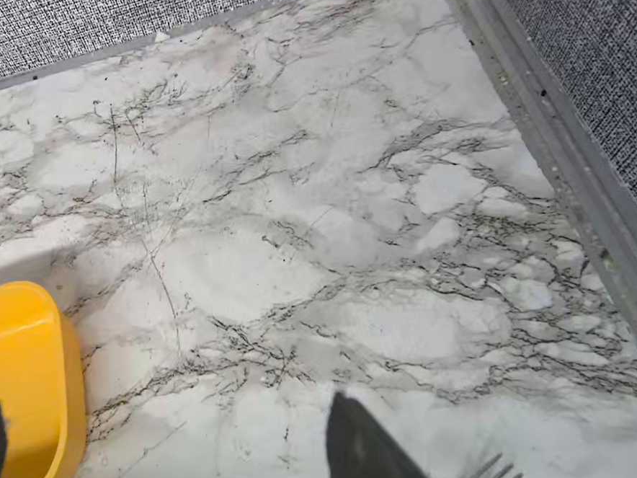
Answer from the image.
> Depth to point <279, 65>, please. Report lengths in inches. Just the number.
21.6
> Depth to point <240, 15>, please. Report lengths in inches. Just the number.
22.9
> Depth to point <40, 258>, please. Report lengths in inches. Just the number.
18.2
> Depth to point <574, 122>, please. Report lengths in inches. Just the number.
22.0
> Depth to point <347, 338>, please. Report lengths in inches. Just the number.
17.3
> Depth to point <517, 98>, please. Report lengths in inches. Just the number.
21.2
